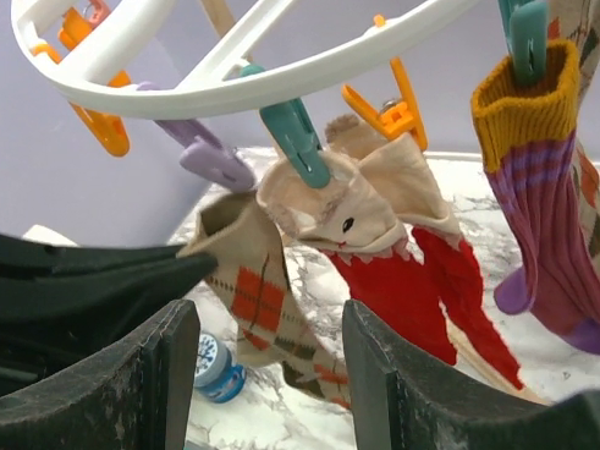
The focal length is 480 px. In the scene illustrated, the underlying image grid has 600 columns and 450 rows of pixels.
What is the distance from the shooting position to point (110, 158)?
0.811 meters

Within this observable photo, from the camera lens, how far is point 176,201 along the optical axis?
0.936 meters

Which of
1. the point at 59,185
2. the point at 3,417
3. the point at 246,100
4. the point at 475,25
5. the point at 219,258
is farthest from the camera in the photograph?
the point at 59,185

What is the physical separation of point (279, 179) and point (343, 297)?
0.405 meters

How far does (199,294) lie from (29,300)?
1.791ft

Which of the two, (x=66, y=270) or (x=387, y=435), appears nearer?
(x=387, y=435)

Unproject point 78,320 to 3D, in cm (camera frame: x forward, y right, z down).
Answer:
(22.5, -10.7, 4.6)

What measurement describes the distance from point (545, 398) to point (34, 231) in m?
0.582

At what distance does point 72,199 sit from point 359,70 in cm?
68.0

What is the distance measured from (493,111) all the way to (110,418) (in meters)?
0.216

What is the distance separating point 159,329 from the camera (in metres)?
0.114

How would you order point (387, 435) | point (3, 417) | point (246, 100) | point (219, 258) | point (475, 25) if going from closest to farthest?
point (3, 417) < point (387, 435) < point (246, 100) < point (219, 258) < point (475, 25)

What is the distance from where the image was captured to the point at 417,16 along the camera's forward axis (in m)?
0.200

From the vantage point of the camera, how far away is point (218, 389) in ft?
1.870

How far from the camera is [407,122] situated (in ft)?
0.788

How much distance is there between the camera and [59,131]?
2.417 ft

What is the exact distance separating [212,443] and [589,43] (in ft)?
1.753

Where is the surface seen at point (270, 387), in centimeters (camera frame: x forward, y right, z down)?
(58.2, -3.6, 20.0)

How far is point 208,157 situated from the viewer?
0.813ft

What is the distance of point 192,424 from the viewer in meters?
0.586

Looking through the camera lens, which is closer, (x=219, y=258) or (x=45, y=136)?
(x=219, y=258)

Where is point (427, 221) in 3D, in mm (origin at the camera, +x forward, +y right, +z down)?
(264, 69, -1)

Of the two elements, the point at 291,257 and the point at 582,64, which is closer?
the point at 582,64
